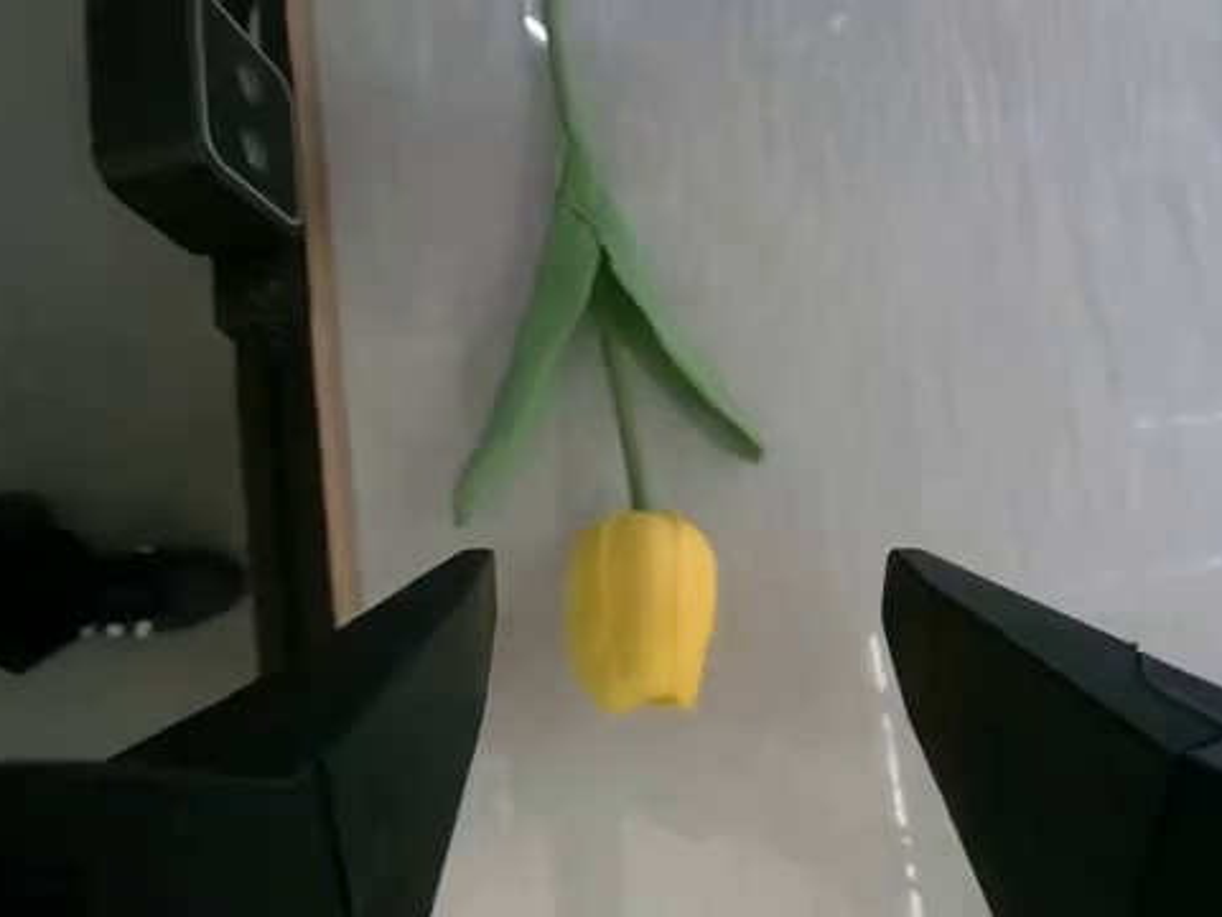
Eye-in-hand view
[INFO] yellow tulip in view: YES
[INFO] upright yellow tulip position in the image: No upright yellow tulip visible
